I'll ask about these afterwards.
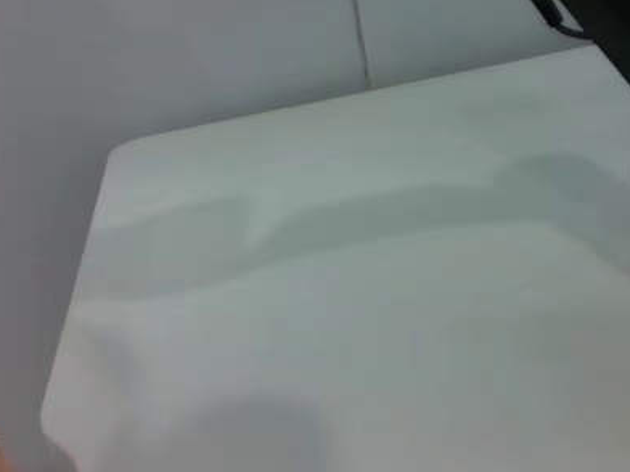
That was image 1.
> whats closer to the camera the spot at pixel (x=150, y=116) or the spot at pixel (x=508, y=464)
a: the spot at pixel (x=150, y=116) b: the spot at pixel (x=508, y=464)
b
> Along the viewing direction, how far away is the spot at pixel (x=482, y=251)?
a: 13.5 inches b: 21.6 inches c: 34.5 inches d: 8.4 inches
b
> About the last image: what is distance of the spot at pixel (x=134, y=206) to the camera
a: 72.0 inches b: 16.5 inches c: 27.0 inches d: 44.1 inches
c
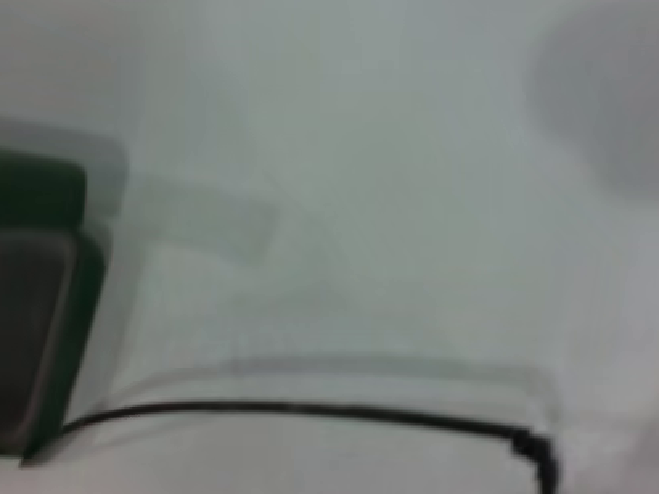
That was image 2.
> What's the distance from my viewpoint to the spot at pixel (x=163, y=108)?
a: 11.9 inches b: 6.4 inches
a
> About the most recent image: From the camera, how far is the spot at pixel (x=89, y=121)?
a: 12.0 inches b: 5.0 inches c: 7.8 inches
a
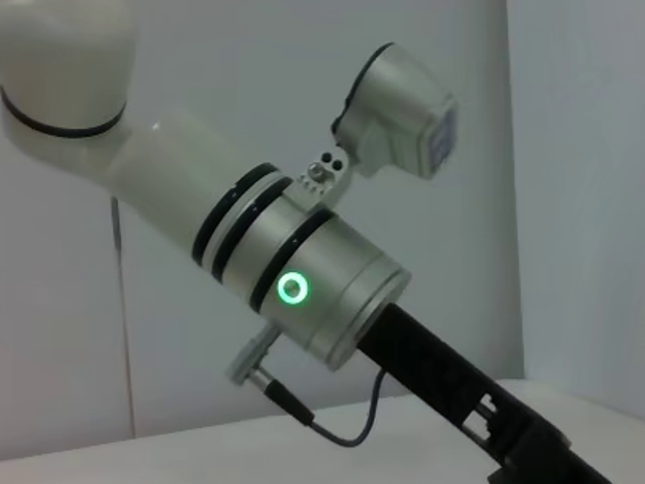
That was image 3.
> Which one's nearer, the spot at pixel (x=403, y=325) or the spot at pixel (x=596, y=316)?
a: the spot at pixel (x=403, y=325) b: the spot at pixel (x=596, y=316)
a
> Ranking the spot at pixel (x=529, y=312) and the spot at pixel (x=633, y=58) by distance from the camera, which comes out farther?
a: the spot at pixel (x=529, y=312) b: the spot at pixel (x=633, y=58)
a
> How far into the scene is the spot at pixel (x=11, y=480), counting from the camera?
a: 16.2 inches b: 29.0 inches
b
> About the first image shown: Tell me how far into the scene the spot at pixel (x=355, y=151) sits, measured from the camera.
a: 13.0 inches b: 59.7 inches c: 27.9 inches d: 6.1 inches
c
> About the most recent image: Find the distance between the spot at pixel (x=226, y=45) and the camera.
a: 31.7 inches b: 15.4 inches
a
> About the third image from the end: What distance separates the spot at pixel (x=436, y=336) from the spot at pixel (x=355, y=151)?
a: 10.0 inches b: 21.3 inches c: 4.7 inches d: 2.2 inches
a
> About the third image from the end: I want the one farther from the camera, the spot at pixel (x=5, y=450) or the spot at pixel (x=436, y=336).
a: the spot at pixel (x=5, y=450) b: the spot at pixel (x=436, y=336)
a
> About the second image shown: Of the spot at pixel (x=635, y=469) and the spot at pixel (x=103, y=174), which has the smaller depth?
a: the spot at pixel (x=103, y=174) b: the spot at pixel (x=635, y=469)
b
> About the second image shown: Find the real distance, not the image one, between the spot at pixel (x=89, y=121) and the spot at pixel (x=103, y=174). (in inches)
0.7 inches
